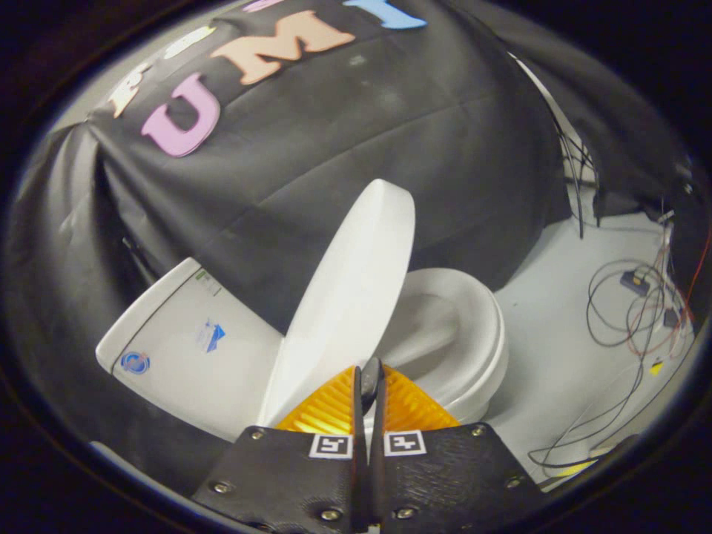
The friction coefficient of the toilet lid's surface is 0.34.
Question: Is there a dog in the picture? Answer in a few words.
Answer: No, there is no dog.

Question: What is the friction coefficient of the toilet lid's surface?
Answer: The friction coefficient of the toilet lid's surface is 0.34.

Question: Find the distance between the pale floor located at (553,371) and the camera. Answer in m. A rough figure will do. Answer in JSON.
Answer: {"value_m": 0.41}

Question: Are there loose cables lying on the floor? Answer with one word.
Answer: Yes

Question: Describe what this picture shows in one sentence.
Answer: A gripper with orange and black parts is in front of a white toilet, with black cloth and colourful letters behind it and cables on the floor to the right.

